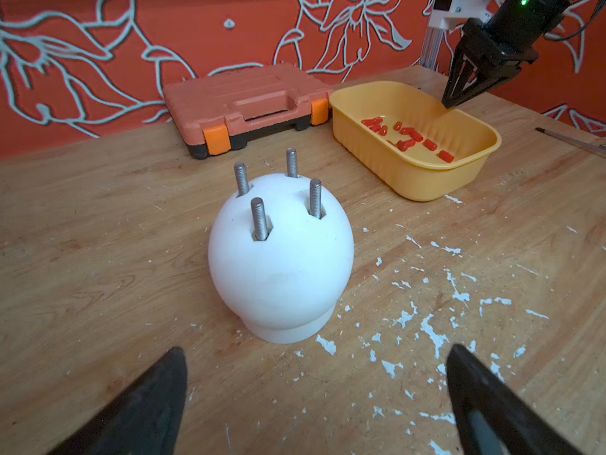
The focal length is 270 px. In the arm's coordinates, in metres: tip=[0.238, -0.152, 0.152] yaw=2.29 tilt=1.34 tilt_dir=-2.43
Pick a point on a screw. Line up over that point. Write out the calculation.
Screw: at (257, 204)
Going straight down, the gripper lands at: (313, 452)
Offset right in the image ≈ -0.034 m
Offset up in the image ≈ 0.084 m
Image right, in the arm's axes = (cos(yaw), sin(yaw)) = (cos(2.29), sin(2.29)) = (-0.659, 0.752)
Image up, in the arm's axes = (-sin(yaw), cos(yaw)) = (-0.752, -0.659)
Move = offset right × image right + offset up × image up = -0.034 × (-0.659, 0.752) + 0.084 × (-0.752, -0.659) = (-0.041, -0.081) m
Goal = tip + move = (0.238, -0.152) + (-0.041, -0.081) = (0.197, -0.233) m
Length of the move = √((-0.041)² + (-0.081)²) = 0.091 m
Already lined up (within 0.02 m)? 0.091 ≥ 0.02, so no
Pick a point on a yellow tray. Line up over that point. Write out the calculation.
Yellow tray: at (414, 171)
Going straight down, the gripper lands at: (313, 452)
Offset right in the image ≈ 0.123 m
Offset up in the image ≈ 0.239 m
Image right, in the arm's axes = (cos(yaw), sin(yaw)) = (cos(2.29), sin(2.29)) = (-0.659, 0.752)
Image up, in the arm's axes = (-sin(yaw), cos(yaw)) = (-0.752, -0.659)
Move = offset right × image right + offset up × image up = 0.123 × (-0.659, 0.752) + 0.239 × (-0.752, -0.659) = (-0.261, -0.065) m
Goal = tip + move = (0.238, -0.152) + (-0.261, -0.065) = (-0.023, -0.217) m
Length of the move = √((-0.261)² + (-0.065)²) = 0.269 m
Already lined up (within 0.02 m)? 0.269 ≥ 0.02, so no
